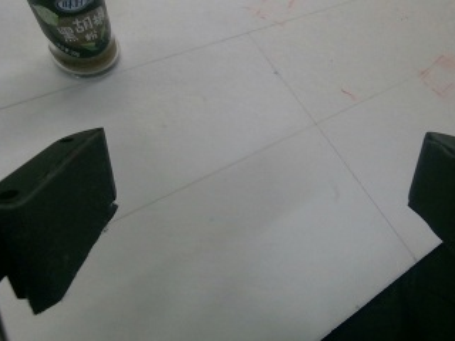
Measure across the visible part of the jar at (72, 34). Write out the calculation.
True span ≈ 3.4 cm
Edge pixels: (50, 41), (110, 23)
Span in pixels = sqrt((110 - 50)^2 + (41 - 23)^2) = 63 px
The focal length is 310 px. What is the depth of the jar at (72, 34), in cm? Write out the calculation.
Distance = focal length * true span / span in pixels = 310 * 3.4 / 63 = 16.7 cm
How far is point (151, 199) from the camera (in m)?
0.174
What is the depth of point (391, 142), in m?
0.221
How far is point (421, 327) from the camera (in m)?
0.170
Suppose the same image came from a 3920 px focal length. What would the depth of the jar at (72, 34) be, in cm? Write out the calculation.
Distance = focal length * true span / span in pixels = 3920 * 3.4 / 63 = 211.6 cm
